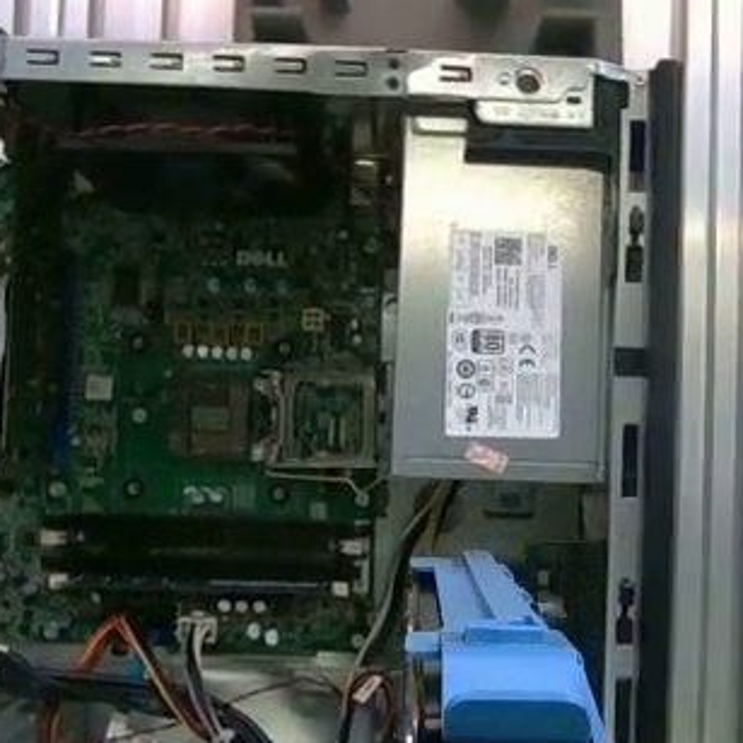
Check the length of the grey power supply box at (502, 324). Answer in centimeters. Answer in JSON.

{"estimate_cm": 11.9}

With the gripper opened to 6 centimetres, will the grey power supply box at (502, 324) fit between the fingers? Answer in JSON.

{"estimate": false}

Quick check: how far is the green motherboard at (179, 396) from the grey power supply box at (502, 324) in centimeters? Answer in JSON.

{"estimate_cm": 20.7}

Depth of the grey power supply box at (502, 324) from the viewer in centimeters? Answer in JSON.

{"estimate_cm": 35.8}

